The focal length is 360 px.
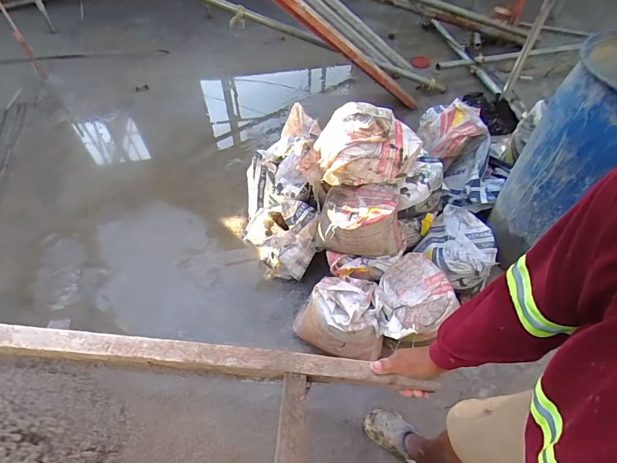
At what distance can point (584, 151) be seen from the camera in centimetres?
115.4

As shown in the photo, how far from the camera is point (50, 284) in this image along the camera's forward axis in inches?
63.78

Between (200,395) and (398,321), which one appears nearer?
(200,395)

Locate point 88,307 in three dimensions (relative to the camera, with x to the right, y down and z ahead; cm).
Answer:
(-98.3, 33.9, 160.3)

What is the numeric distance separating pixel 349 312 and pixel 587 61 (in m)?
1.093

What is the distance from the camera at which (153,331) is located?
1499mm

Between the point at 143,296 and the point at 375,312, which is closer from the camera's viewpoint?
the point at 375,312

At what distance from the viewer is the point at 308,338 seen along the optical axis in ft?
4.650

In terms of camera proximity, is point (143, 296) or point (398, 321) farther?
point (143, 296)

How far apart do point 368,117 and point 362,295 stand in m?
0.687

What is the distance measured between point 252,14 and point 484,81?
63.30 inches

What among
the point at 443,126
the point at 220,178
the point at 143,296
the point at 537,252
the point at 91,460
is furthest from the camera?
the point at 220,178

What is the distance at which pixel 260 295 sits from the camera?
5.374 ft

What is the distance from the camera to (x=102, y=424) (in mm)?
621

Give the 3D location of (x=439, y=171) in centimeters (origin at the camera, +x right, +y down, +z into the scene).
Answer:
(55.5, -25.2, 151.0)

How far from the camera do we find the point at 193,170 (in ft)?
6.937

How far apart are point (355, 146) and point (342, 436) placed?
1.084 m

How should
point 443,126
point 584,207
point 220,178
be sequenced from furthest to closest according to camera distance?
point 220,178 → point 443,126 → point 584,207

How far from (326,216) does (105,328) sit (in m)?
1.059

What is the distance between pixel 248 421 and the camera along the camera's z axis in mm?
656

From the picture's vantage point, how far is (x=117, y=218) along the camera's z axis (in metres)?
2.015

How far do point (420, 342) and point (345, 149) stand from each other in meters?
0.808

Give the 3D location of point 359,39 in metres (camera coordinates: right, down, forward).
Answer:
(0.334, -1.249, 2.333)
